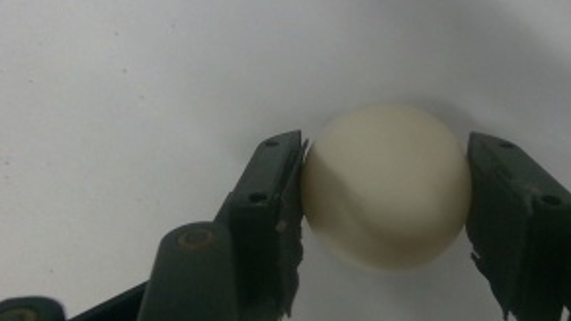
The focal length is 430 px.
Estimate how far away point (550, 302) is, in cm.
7.3
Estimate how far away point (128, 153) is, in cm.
12.2
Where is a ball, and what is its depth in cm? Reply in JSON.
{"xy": [384, 184], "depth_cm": 7.7}
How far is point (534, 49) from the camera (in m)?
0.126
